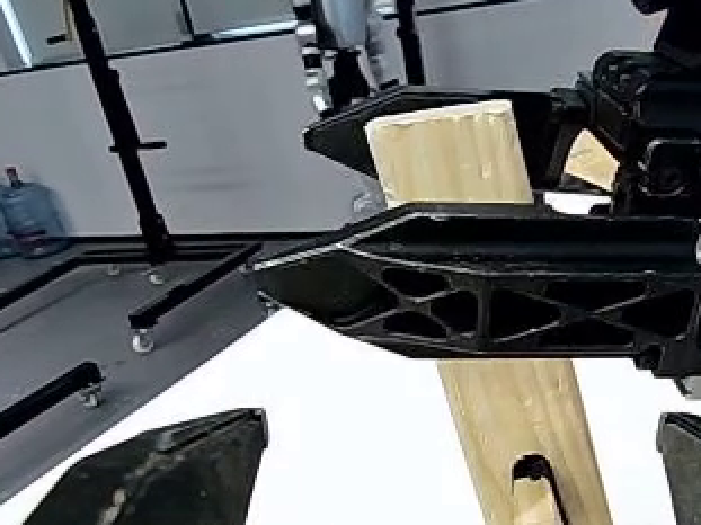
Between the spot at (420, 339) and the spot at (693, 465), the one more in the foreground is the spot at (693, 465).
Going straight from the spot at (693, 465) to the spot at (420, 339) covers 5.5 centimeters.
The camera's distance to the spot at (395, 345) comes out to 12.5 centimeters.
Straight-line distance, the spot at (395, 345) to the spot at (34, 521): 6.9 centimeters.
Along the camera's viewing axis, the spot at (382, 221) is 11.7 centimeters out.
